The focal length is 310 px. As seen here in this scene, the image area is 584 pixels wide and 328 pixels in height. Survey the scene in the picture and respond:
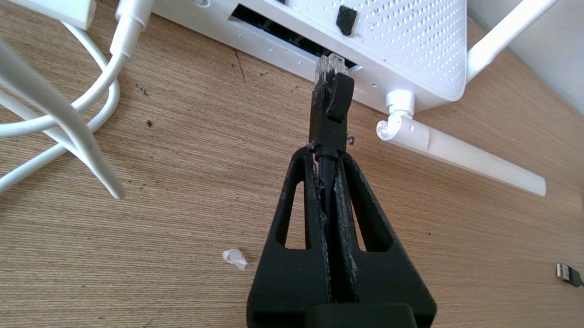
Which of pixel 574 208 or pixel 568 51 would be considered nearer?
pixel 568 51

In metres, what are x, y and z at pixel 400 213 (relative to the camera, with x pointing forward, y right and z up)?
(0.179, 0.064, -0.029)

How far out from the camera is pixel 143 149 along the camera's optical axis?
0.11 metres

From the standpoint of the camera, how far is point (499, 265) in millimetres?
231

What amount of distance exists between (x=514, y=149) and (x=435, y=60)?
0.604 ft

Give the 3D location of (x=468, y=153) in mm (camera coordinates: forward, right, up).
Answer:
(172, 100, 6)

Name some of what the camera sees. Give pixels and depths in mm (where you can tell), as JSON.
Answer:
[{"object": "ethernet cable", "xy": [85, 131]}, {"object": "router", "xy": [400, 38], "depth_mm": 137}]

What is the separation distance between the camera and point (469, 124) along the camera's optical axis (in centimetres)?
23.6

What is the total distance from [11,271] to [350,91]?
0.12 meters

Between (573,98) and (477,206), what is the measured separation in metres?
0.27

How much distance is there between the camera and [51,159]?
9.5 cm

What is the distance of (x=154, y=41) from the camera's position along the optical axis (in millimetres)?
118

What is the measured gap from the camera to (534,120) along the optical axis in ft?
1.01

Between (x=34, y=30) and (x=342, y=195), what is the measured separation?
11.0 centimetres

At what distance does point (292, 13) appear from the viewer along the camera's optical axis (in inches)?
4.35

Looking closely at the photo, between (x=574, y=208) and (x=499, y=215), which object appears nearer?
(x=499, y=215)

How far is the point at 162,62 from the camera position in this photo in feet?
0.39

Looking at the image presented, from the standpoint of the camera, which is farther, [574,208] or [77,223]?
[574,208]
